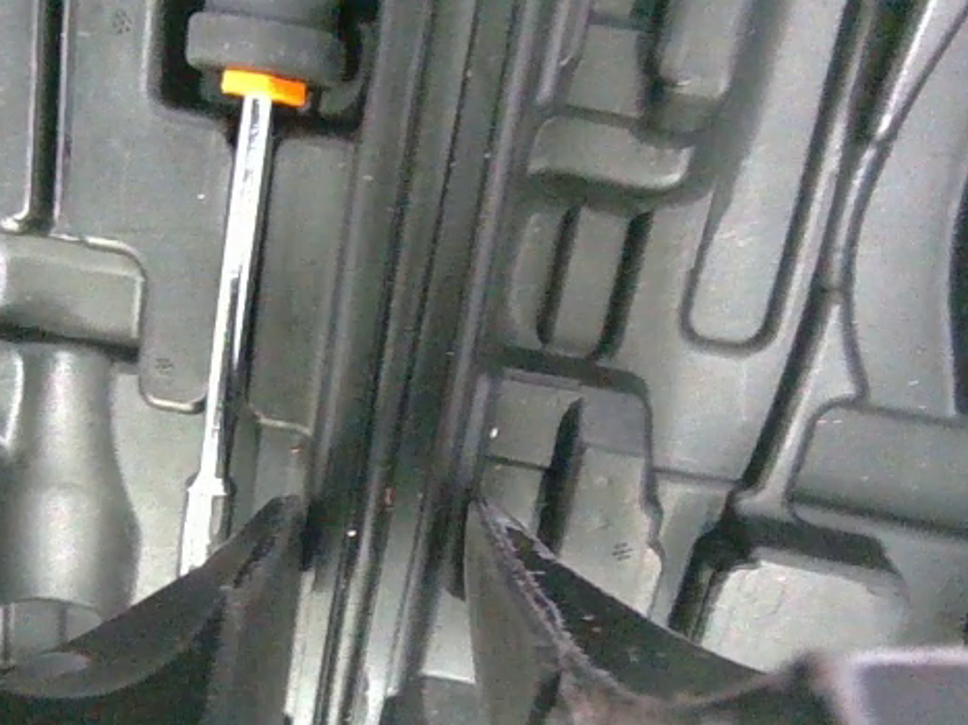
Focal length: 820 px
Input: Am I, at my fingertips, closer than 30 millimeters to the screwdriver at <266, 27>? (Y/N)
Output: N
